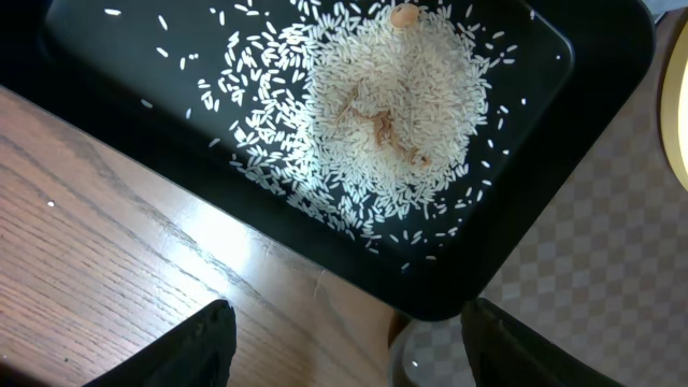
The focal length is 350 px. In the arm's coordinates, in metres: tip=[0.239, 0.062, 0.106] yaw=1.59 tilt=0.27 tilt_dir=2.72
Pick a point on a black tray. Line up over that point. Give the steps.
Black tray: at (91, 92)
Going straight down, the gripper lands at: (321, 210)
Offset right in the image ~ -0.118 m
Offset up in the image ~ 0.065 m
Image right, in the arm's axes = (cos(yaw), sin(yaw)) = (cos(1.59), sin(1.59)) = (-0.019, 1.000)
Image up, in the arm's axes = (-sin(yaw), cos(yaw)) = (-1.000, -0.019)
Move = offset right * image right + offset up * image up = -0.118 * (-0.019, 1.000) + 0.065 * (-1.000, -0.019) = (-0.063, -0.119) m
New position = tip + move = (0.239, 0.062) + (-0.063, -0.119) = (0.176, -0.057) m
Length of the move = sqrt((-0.063)**2 + (-0.119)**2) = 0.135 m
Lined up to begin with (within 0.02 m)? 0.135 >= 0.02, so no
